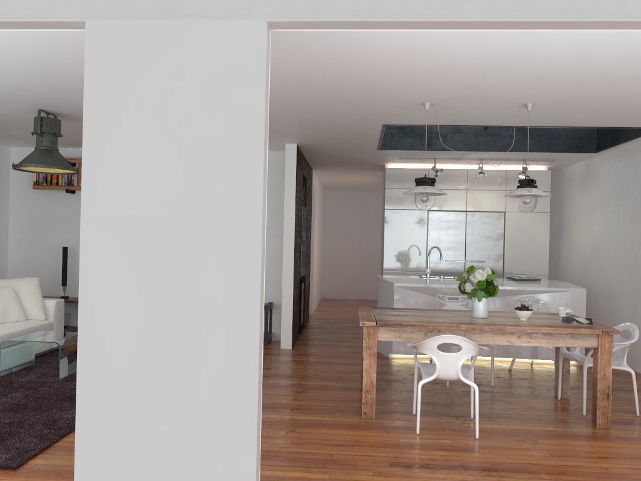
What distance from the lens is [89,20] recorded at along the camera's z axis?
240 centimetres

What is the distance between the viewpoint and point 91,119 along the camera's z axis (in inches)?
94.3

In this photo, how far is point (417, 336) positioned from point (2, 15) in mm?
3256

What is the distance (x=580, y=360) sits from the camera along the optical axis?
453cm

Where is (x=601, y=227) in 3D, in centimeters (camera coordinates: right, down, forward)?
(352, -17, 695)

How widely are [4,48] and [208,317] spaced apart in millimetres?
2473

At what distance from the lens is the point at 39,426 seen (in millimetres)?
3798

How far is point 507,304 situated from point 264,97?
15.7ft

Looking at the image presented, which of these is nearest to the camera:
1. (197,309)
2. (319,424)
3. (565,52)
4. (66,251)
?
(197,309)

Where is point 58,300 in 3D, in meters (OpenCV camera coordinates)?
(-2.93, 0.68, 6.21)

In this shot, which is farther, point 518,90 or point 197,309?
point 518,90

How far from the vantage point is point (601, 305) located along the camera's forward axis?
6.90 metres

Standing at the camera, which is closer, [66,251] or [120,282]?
[120,282]

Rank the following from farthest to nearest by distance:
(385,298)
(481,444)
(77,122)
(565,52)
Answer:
1. (385,298)
2. (77,122)
3. (481,444)
4. (565,52)

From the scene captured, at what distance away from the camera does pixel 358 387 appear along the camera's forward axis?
5.06m

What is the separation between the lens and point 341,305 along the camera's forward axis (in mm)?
11444

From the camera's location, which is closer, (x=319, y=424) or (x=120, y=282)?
(x=120, y=282)

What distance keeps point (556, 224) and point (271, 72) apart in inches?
242

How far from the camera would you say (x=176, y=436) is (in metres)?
2.37

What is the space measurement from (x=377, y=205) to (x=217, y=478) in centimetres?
1077

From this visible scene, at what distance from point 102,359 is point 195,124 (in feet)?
3.57

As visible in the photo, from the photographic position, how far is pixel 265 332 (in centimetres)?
698

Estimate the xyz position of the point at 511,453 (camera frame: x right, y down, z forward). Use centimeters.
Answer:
(123, 137, 357)
